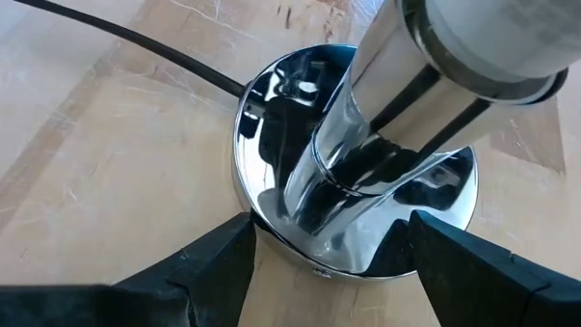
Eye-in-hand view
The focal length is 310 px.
Q: how much deeper in the frame is the spot at column 102, row 49 than the spot at column 441, row 135
Use millimeters.
A: 56
Q: how much deeper in the frame is the spot at column 499, row 303 than the spot at column 24, row 292
Use millimeters.
A: 23
Q: how much deeper in the frame is the spot at column 54, row 81 than the spot at column 358, row 181
Use millimeters.
A: 24
Q: How much distance separates the camera from the spot at column 36, row 228 in millimeters?
A: 92
Q: how far away is the spot at column 54, row 81 from the spot at column 36, row 228
Use millimeters.
A: 53
Q: Any idea how far the spot at column 102, row 49 is from the spot at column 24, row 292 in millimeters?
A: 110
Q: Please determine how far apart the spot at column 499, row 303 and the spot at column 358, row 181 are. Use millimeters.
A: 42
